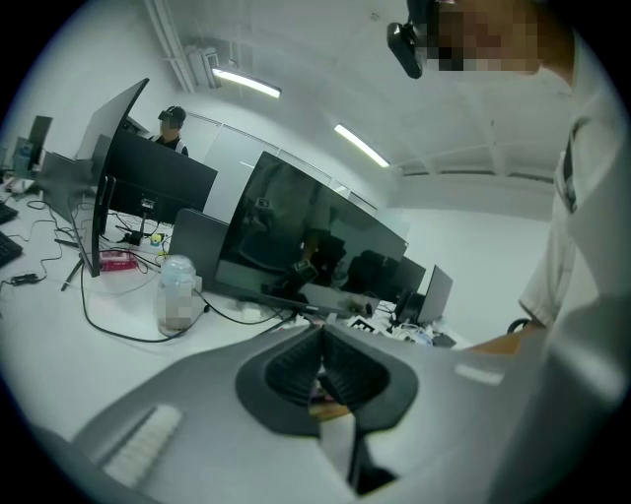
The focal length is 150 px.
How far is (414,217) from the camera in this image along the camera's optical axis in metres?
3.016

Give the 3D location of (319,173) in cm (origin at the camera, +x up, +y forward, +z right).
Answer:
(165.7, 291.6, 2.4)

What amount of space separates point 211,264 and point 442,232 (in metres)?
3.415

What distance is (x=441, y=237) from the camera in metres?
2.388

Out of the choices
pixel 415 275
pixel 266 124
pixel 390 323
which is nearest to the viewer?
pixel 390 323

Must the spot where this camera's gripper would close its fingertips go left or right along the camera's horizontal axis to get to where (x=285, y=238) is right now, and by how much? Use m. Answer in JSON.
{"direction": "left", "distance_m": 0.095}

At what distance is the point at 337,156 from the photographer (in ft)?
9.729

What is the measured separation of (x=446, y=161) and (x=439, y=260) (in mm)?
2282

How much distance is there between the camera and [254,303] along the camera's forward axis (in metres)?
0.465

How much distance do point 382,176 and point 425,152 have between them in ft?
4.245

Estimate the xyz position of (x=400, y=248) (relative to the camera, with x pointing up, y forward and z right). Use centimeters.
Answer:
(1.4, 57.8, 34.5)

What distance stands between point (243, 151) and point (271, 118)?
89.9 centimetres

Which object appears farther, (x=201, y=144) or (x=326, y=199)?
(x=201, y=144)

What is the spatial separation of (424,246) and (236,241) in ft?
10.716

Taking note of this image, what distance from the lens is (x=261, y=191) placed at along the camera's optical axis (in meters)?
0.326

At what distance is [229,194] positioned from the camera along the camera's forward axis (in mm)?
2337

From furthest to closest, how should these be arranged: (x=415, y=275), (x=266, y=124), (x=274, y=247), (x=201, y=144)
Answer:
(x=266, y=124) → (x=201, y=144) → (x=415, y=275) → (x=274, y=247)

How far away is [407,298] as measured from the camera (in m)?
0.905

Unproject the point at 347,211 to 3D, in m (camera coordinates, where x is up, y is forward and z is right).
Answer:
(0.123, 0.431, 0.086)

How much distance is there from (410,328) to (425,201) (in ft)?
10.568

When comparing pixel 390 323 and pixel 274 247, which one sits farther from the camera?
pixel 390 323

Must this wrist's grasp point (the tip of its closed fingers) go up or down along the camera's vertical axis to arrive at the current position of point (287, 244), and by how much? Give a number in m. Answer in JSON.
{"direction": "up", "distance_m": 0.073}

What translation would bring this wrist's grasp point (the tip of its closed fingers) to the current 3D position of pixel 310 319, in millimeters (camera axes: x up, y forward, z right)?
(-218, 452, -43)

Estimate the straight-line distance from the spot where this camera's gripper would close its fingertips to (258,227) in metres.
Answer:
0.304

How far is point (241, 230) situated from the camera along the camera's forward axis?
33.2 centimetres

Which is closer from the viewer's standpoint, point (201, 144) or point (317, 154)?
point (201, 144)

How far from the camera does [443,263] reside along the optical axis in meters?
2.224
